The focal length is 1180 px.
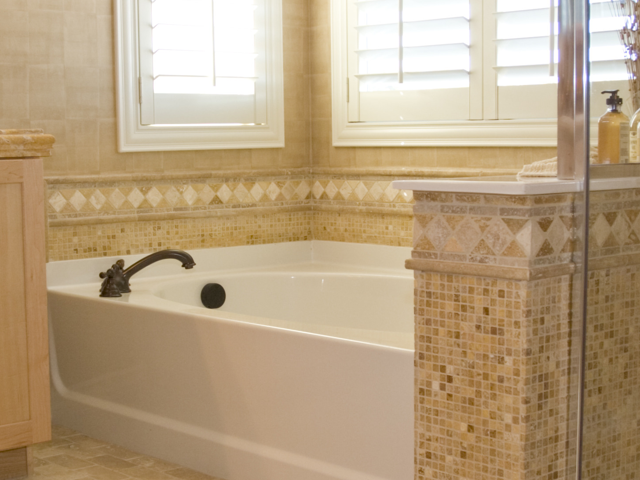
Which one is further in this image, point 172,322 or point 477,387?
point 172,322

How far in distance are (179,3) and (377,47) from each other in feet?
2.20

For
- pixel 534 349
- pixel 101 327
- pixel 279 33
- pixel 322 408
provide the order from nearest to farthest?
pixel 534 349 < pixel 322 408 < pixel 101 327 < pixel 279 33

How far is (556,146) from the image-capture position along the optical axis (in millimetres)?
2920

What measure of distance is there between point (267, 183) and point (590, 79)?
6.72 feet

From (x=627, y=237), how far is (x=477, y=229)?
0.88 ft

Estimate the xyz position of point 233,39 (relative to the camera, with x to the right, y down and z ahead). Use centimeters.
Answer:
(-30, -68, 399)

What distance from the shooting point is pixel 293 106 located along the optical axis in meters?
4.19

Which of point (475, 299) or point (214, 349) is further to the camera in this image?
point (214, 349)

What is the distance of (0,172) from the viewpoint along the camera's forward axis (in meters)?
2.76

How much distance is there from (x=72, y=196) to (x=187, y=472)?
1.04 metres

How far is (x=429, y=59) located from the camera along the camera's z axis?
376 cm

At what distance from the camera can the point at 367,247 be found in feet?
13.3

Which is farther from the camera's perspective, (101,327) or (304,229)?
(304,229)

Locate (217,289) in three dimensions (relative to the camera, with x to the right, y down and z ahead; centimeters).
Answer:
(-32, 15, 364)

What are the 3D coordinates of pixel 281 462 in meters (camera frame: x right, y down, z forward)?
(-0.09, 0.53, 2.79)

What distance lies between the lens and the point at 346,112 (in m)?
4.08

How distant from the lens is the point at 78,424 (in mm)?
3425

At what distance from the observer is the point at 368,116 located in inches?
158

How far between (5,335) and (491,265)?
4.10ft

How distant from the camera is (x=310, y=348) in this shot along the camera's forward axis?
272 centimetres

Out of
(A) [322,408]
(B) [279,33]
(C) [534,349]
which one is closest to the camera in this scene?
(C) [534,349]

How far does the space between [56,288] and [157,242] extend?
40 cm
